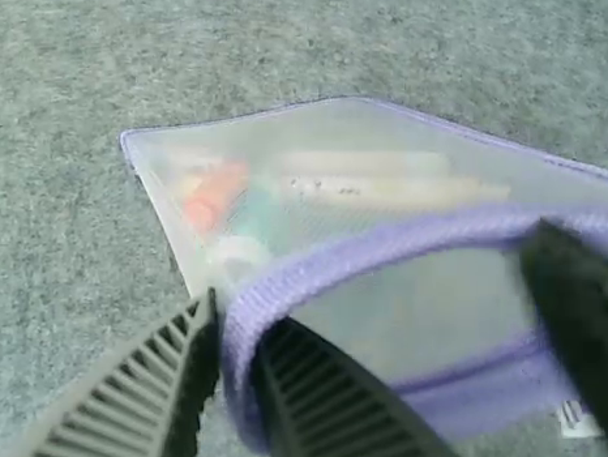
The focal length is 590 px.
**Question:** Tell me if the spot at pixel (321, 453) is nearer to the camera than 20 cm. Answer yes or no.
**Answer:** yes

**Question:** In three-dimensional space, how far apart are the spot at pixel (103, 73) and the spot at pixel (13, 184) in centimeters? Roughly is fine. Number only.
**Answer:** 8

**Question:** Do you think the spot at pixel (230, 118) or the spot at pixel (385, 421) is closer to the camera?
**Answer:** spot at pixel (385, 421)

